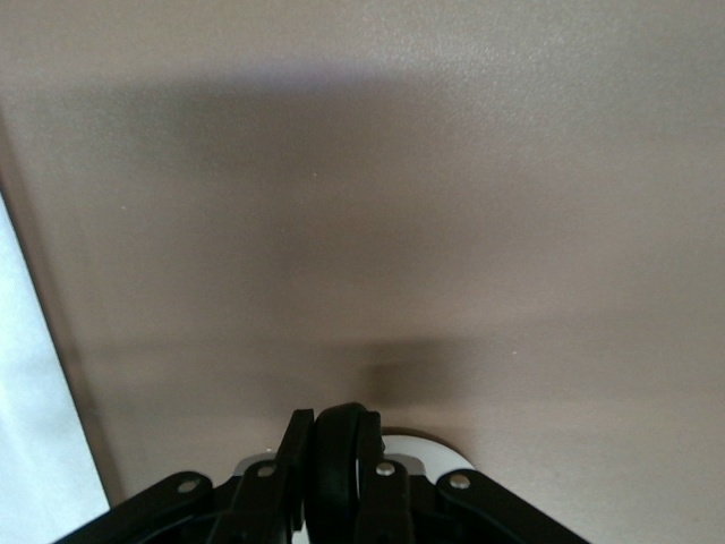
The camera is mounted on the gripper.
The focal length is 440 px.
Of the point at x=631, y=385 and the point at x=152, y=129, the more remote from the camera is the point at x=631, y=385.
Between the point at x=675, y=499 and the point at x=178, y=86, the nearer to the camera turns out to be the point at x=178, y=86.
Of the point at x=136, y=509 and the point at x=214, y=452, the one in front from the camera's view is the point at x=136, y=509.
The direct distance between the point at x=214, y=452 and the point at x=631, y=385 works out to 19 centimeters.
The camera's distance to the point at x=95, y=442 comes out to 20 centimeters.
